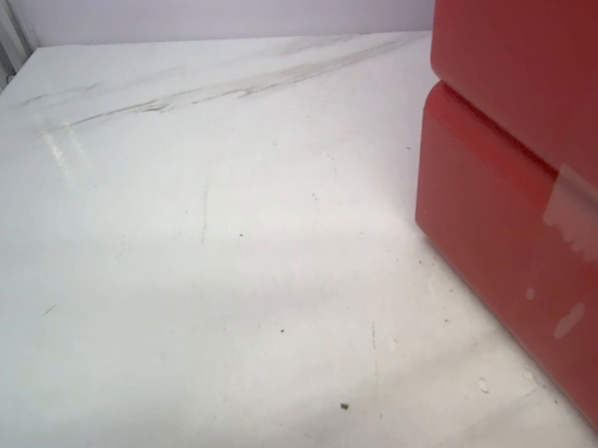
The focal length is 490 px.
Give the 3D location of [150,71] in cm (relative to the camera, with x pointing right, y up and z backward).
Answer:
(-10.7, 10.4, -38.4)

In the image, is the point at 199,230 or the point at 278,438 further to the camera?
the point at 199,230

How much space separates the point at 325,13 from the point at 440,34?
251mm

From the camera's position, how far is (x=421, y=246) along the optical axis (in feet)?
0.77

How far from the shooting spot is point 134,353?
0.21 metres

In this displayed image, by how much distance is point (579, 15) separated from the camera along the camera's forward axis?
118mm

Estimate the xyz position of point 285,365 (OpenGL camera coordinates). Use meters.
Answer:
(-0.005, -0.055, -0.201)

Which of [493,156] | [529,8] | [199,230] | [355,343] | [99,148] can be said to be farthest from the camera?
[99,148]

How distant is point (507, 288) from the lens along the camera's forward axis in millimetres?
181

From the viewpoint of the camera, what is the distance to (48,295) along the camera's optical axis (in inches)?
9.53

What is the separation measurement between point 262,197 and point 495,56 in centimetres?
14.9

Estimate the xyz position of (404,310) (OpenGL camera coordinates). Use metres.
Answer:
(0.047, -0.036, -0.212)

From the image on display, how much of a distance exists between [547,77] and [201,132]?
228 mm

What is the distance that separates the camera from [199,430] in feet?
0.61

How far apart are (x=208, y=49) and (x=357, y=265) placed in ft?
0.78

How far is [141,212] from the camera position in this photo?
10.81 inches

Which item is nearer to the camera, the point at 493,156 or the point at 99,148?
the point at 493,156

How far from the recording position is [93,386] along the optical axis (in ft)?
0.67

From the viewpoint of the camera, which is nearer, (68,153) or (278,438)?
(278,438)

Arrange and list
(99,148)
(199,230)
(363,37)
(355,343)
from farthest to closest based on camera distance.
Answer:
(363,37) > (99,148) > (199,230) > (355,343)

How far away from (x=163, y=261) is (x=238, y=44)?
8.39 inches

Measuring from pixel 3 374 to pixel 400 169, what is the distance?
209 millimetres

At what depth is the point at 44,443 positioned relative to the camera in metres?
0.19
